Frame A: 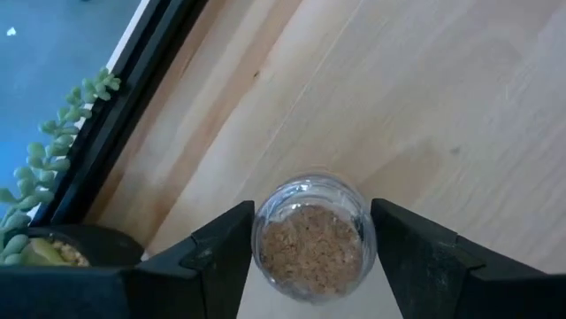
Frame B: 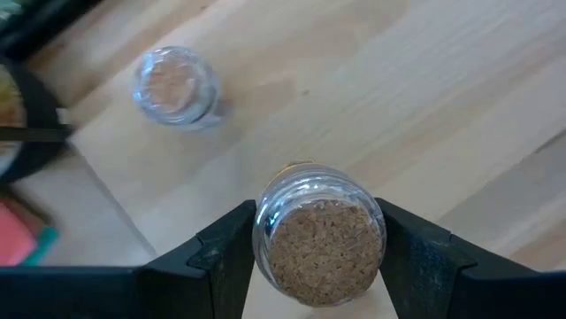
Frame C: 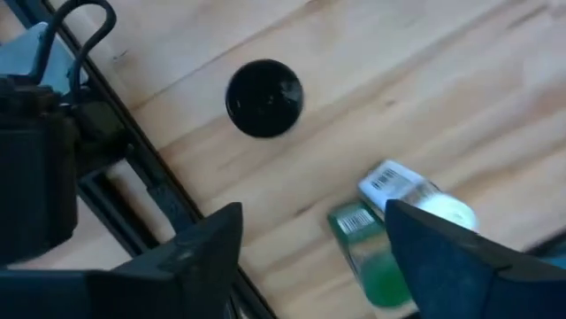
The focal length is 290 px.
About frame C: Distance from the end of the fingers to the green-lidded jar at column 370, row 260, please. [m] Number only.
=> 0.128
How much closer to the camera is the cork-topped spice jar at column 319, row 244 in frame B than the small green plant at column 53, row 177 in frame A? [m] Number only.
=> 0.109
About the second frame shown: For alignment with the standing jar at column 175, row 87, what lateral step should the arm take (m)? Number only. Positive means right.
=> -0.064
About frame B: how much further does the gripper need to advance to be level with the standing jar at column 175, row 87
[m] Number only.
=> 0.047
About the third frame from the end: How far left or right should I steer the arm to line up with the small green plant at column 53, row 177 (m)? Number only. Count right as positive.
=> -0.163
